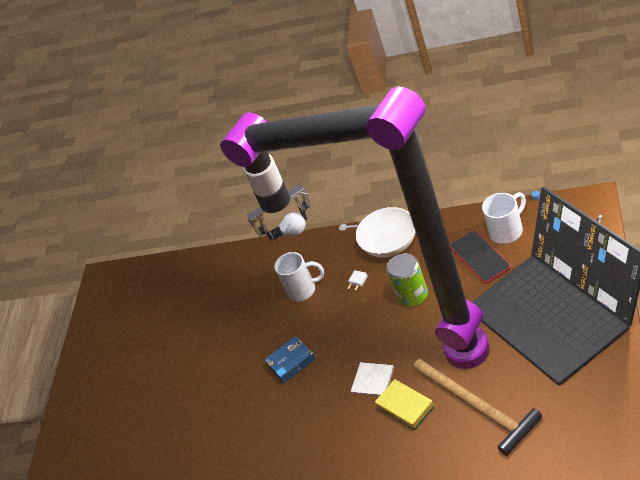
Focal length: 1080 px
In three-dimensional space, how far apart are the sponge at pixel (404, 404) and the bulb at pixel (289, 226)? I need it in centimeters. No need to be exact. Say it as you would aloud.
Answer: forty-five centimetres
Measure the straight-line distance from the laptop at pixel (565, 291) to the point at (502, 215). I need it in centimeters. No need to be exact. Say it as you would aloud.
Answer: twenty-eight centimetres
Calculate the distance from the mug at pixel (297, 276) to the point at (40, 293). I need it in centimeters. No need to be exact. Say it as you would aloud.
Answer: one hundred sixty-three centimetres
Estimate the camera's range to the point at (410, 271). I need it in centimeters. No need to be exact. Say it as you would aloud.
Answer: two hundred forty-one centimetres
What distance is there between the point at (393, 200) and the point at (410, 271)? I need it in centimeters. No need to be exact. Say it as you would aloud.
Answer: one hundred twenty-seven centimetres
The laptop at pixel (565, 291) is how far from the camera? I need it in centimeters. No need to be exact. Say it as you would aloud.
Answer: two hundred thirty-seven centimetres
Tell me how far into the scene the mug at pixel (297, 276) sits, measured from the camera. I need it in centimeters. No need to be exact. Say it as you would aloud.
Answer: two hundred fifty-four centimetres
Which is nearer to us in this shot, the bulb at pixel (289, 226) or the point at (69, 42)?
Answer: the bulb at pixel (289, 226)
